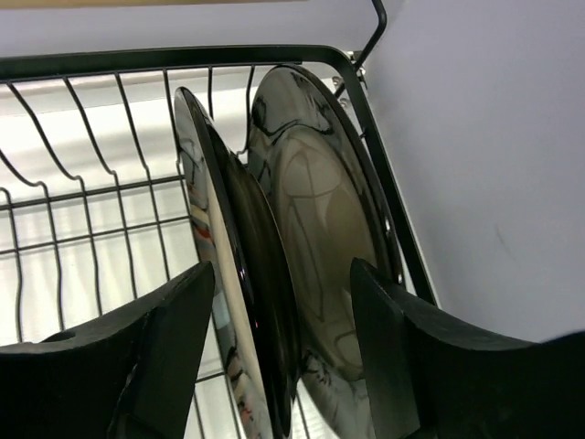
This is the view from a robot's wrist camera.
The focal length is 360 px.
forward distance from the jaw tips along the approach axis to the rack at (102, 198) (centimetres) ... 14.1
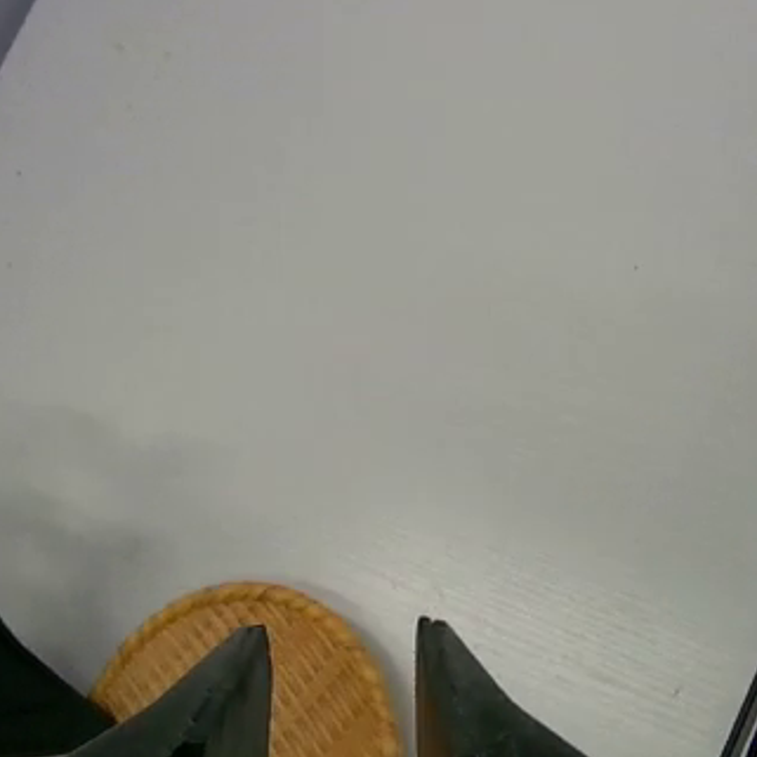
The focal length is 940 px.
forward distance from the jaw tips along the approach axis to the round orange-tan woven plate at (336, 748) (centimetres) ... 10.2
